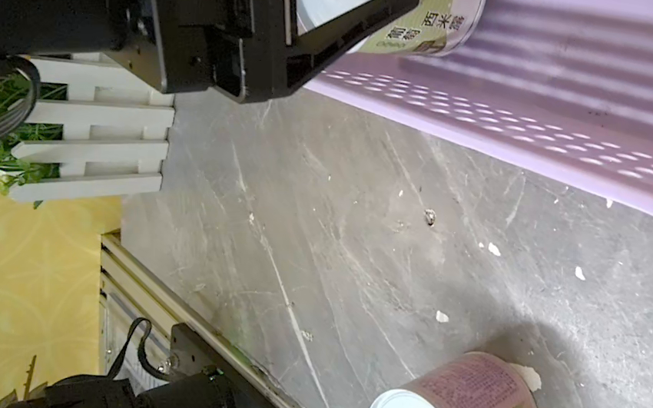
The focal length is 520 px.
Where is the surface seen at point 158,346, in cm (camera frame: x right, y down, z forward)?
(-17.2, 14.8, 65.9)

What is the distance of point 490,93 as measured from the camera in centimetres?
27.6

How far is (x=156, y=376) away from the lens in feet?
1.978

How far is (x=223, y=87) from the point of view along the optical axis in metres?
0.184

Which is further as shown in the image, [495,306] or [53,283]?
[53,283]

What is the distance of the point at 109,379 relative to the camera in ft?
1.610

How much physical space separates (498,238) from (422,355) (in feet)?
0.320

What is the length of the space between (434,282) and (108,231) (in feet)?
1.767

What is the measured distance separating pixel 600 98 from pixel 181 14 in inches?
6.97

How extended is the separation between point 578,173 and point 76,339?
756mm

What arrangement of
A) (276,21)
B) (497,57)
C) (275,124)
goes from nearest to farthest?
(276,21)
(497,57)
(275,124)

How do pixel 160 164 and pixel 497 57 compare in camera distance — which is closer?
pixel 497 57

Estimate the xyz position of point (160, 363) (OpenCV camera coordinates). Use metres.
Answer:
(-0.168, 0.165, 0.655)

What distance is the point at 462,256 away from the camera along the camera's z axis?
0.303 metres

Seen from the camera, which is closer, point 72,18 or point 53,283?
point 72,18

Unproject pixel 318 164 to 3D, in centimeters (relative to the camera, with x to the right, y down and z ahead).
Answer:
(-0.1, -2.8, 40.8)

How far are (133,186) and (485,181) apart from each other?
423 mm

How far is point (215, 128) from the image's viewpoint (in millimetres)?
525

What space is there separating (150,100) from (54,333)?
352 mm

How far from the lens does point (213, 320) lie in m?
0.558

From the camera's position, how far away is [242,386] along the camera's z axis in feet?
1.647

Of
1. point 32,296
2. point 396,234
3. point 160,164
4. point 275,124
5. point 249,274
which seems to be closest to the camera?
point 396,234

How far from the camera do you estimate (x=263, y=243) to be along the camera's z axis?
476mm
